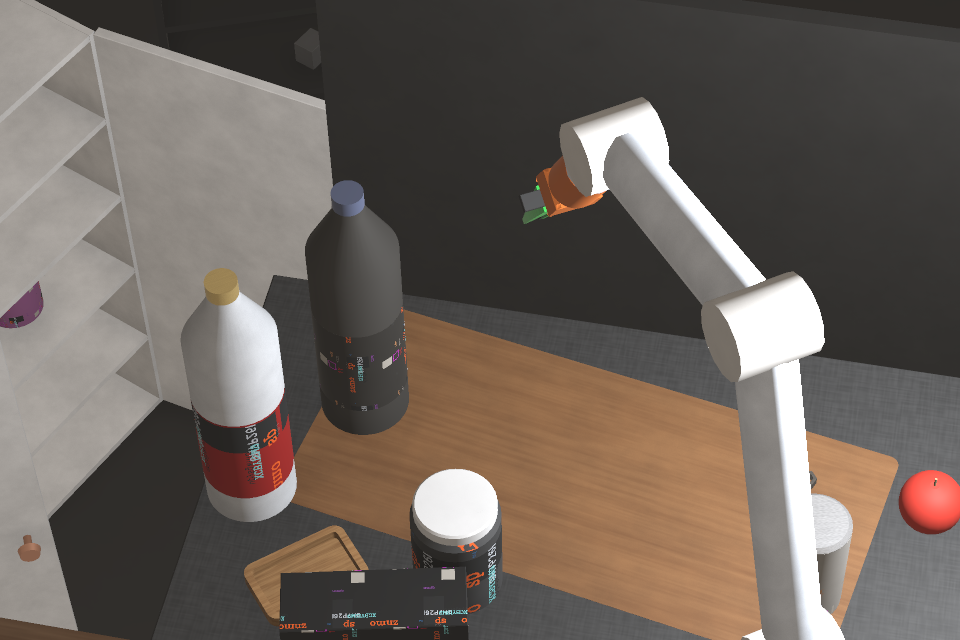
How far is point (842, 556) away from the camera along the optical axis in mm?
2256

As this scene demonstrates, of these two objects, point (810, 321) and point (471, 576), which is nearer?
point (810, 321)

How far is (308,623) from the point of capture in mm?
2229

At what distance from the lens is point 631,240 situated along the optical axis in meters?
2.853

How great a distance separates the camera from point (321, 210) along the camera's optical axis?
3.097 m

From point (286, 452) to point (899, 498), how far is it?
0.585 m

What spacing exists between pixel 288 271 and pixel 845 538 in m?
1.169

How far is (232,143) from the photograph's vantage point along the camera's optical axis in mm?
3074

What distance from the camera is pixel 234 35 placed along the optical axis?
3823mm

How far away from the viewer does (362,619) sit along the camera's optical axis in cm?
223.1

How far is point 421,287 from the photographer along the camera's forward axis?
299.8 centimetres

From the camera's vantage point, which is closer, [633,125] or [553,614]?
[633,125]

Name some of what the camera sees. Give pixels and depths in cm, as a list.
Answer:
- bottle (239, 402): 226.3 cm

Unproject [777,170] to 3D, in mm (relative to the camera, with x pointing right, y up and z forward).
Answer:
(324, 163, 2713)

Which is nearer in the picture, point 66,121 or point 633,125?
point 633,125

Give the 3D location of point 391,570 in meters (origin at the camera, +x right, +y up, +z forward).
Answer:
(-0.080, -0.227, 2.263)

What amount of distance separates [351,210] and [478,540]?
1.049 ft

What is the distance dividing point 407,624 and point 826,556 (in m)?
0.381
